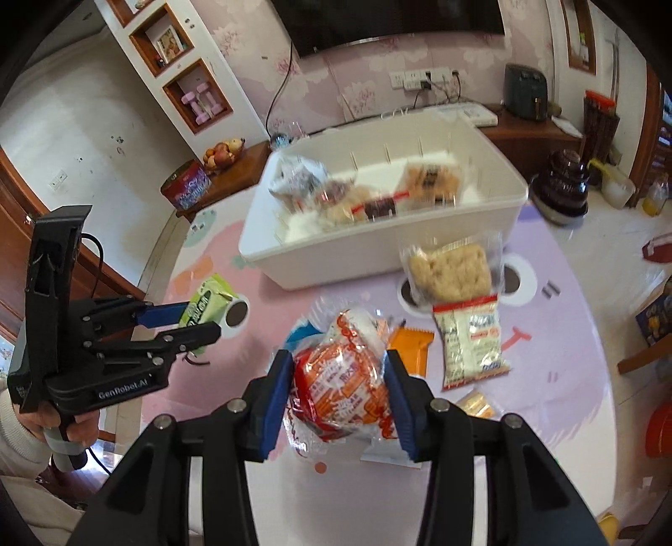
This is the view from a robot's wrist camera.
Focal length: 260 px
The distance of pixel (374, 449) from the red-edged packet seen at (470, 340) is about 12.9 cm.
The rice crackers seen at (449, 273) lies at roughly 22.5 cm from the camera.
Pixel (414, 89) appears at a camera distance of 99.5 cm.
The orange-and-white wrapped snack seen at (339, 387) and pixel (505, 204) differ in depth, and the closer of them is the orange-and-white wrapped snack seen at (339, 387).
The orange packet seen at (409, 349) lies at roughly 21.9 cm from the camera.
The distance between the lens and the red-edged packet seen at (470, 340) is 20.6 cm.
A string stretched from the orange-and-white wrapped snack seen at (339, 387) to the orange packet seen at (409, 349) would measure 13.3 cm.
From the viewpoint of this photo, the bin seen at (377, 261) is 26.4 cm away.
